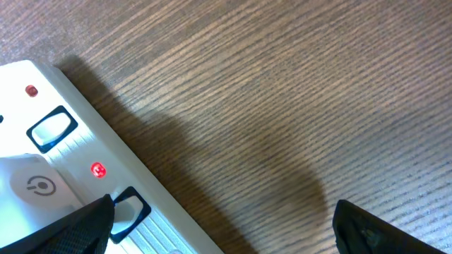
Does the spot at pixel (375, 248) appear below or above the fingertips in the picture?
In the picture, the spot at pixel (375, 248) is below the fingertips.
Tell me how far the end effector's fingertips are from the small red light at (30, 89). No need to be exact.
I estimate 0.11 meters.
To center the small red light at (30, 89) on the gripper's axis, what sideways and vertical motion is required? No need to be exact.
The gripper should go 0.10 meters left and 0.04 meters up.
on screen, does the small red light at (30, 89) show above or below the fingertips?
In the picture, the small red light at (30, 89) is above the fingertips.
